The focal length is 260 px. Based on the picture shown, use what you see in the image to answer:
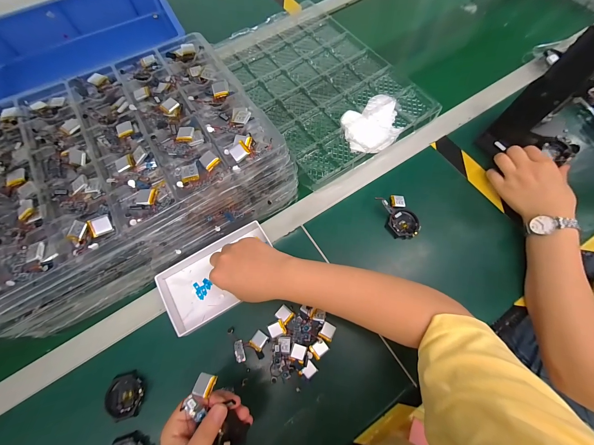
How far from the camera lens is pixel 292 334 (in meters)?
0.371

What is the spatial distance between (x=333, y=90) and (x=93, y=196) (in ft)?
1.530

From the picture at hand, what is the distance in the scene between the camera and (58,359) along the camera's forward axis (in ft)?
1.214

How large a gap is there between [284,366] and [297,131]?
404 millimetres

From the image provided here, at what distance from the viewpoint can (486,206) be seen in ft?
1.449

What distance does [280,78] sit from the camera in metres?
0.555

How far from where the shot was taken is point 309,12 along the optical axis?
63.1 centimetres

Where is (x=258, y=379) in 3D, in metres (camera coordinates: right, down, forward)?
(-0.054, 0.219, 0.359)

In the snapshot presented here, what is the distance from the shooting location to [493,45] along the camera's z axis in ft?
2.681

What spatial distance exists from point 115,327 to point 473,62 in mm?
1237

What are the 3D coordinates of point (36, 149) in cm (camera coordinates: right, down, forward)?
(-34.9, -9.9, 34.4)

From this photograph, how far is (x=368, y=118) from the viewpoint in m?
0.505

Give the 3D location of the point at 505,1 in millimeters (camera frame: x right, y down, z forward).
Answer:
(609, -648, 749)

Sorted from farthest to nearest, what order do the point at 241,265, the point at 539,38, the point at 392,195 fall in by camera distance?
1. the point at 539,38
2. the point at 392,195
3. the point at 241,265

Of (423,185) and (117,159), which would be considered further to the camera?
(423,185)

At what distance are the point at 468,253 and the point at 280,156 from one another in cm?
33.7

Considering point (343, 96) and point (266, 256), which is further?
point (343, 96)

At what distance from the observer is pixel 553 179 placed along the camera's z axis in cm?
38.3

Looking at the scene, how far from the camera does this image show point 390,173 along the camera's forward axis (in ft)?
1.544

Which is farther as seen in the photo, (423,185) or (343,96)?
(343,96)

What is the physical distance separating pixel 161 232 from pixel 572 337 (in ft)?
1.736

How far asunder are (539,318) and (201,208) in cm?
48.2

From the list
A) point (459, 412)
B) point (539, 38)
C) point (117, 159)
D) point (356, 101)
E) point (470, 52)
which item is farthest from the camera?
point (470, 52)
